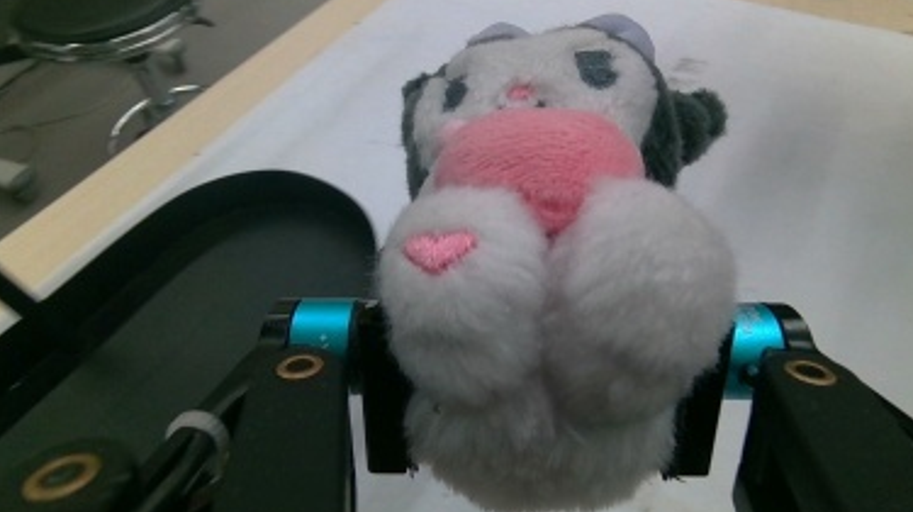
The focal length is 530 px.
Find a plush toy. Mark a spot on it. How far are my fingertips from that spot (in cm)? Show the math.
Where the fingertips would meet: pixel (518, 283), depth ≈ 11.2 cm
Plush toy: pixel (558, 271), depth ≈ 6.6 cm
Forward = object depth - fingertip depth = 6.6 - 11.2 = -4.6 cm
Right of the fingertips ≈ 0.1 cm
Down from the fingertips ≈ -0.4 cm
Distance = √(forward² + right² + down²) = √((-4.6)² + 0.1² + (-0.4)²) = 4.6 cm
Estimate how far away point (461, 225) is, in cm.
6.8
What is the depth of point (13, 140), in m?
1.407
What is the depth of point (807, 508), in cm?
5.8
